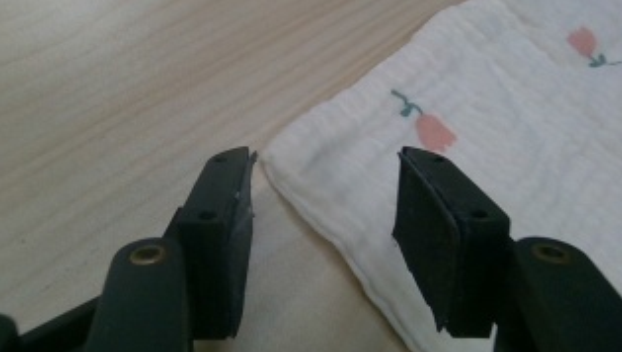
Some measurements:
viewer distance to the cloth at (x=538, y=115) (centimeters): 17.3
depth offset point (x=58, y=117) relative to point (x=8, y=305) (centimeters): 2.5
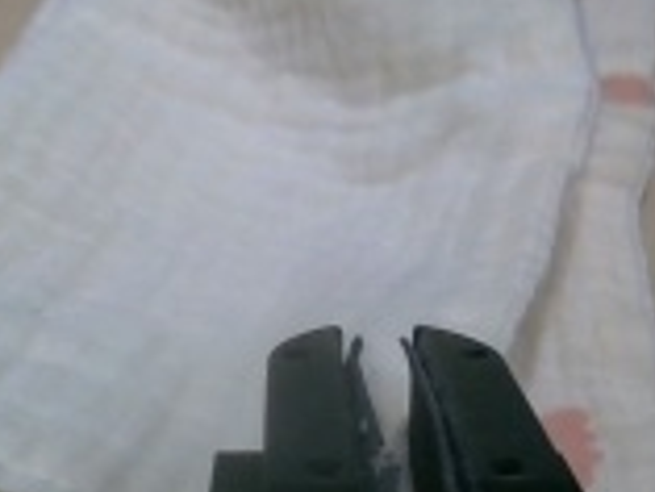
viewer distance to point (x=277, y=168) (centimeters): 18.0
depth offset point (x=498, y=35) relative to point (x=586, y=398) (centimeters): 4.1
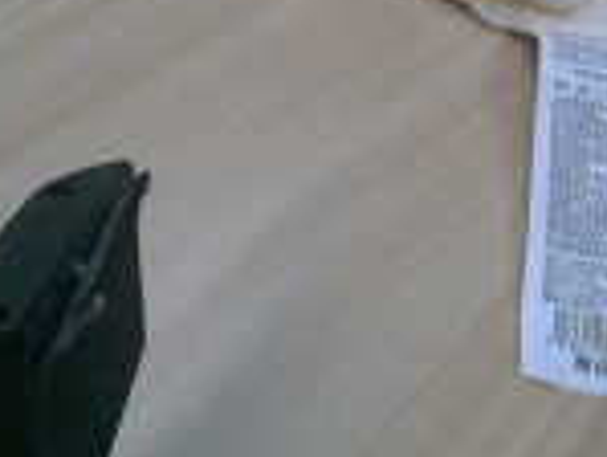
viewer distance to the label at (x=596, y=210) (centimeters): 19.3
